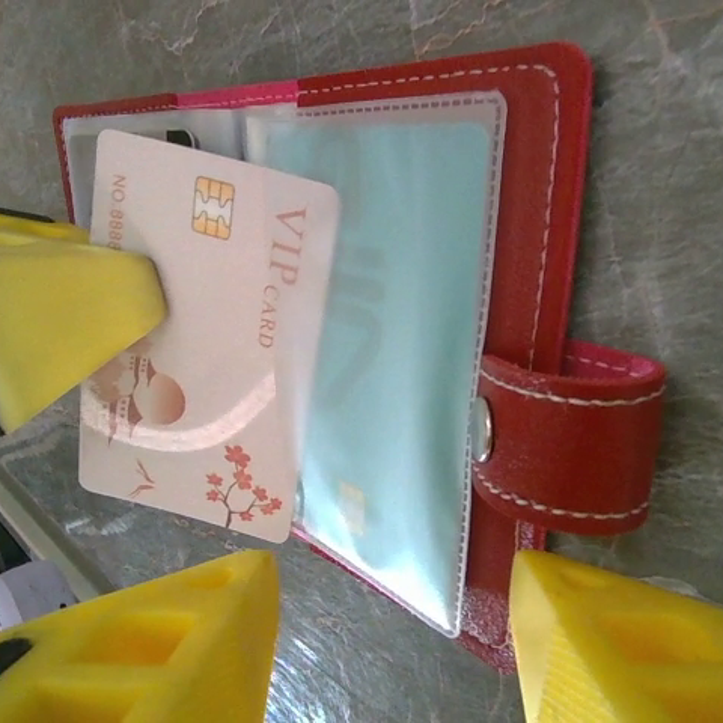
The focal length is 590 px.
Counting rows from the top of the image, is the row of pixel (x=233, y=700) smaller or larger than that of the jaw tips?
larger
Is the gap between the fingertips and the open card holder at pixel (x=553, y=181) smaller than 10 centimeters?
yep
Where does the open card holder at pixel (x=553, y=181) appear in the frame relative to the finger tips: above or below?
above
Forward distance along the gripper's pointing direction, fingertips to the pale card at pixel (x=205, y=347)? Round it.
~5 centimeters
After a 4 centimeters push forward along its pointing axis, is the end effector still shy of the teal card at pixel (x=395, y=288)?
nope
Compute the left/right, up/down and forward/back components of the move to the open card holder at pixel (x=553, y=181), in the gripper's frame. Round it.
right by 2 centimeters / up by 6 centimeters / forward by 2 centimeters
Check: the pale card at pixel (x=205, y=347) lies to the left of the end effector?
yep
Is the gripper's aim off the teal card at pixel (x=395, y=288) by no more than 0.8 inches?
nope
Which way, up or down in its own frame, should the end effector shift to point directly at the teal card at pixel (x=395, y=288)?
up
